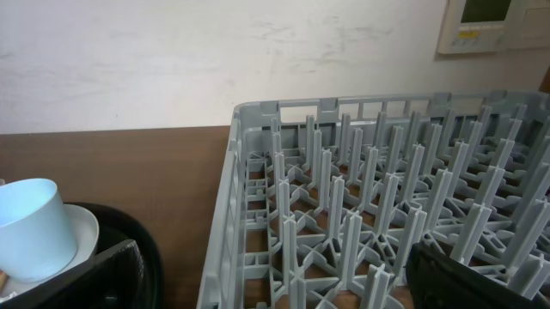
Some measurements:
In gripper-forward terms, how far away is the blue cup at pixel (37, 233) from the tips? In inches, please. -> Around 4.9 inches forward.
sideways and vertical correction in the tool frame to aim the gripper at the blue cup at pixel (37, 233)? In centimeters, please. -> The gripper should go 21.5 centimeters to the left and 9.9 centimeters down.
